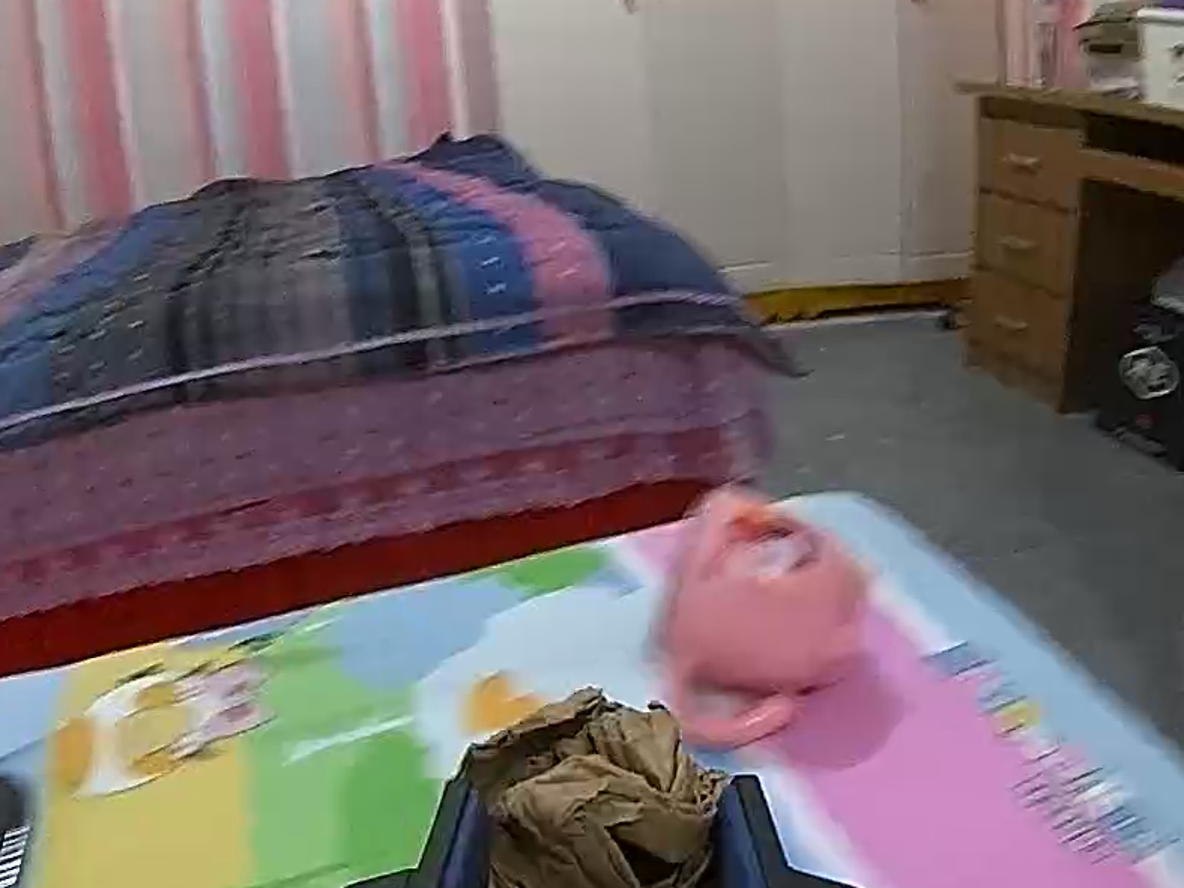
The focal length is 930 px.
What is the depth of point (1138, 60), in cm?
168.3
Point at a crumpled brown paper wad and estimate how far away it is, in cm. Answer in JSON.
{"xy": [607, 873], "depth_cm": 10.4}
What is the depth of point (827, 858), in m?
0.305
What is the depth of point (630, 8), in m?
2.080
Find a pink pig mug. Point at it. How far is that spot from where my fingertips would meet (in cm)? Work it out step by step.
Where the fingertips would meet: at (596, 823), depth ~ 13.1 cm
Pink pig mug: at (758, 618), depth ~ 34.9 cm
Forward = object depth - fingertip depth = 34.9 - 13.1 = 21.8 cm
Right of the fingertips ~ 6.1 cm
Down from the fingertips ~ -2.1 cm
Total distance = sqrt(forward**2 + right**2 + down**2) = sqrt(21.8**2 + 6.1**2 + (-2.1)**2) = 22.7 cm
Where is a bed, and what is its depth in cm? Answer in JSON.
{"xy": [179, 407], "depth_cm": 96.6}
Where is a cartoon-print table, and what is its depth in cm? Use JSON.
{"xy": [975, 858], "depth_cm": 29.4}
